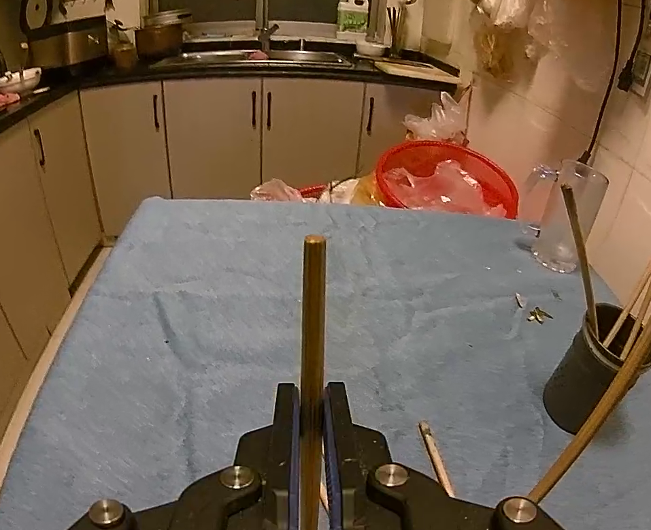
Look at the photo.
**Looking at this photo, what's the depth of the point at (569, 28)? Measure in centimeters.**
58.0 centimeters

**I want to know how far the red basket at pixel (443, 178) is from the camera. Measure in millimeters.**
819 millimeters

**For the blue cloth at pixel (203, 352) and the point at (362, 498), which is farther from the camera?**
The blue cloth at pixel (203, 352)

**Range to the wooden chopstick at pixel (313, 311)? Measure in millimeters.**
97 millimeters

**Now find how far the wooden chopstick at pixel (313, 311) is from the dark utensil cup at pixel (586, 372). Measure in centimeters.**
30.9 centimeters

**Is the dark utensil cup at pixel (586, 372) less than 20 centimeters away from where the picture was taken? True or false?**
False

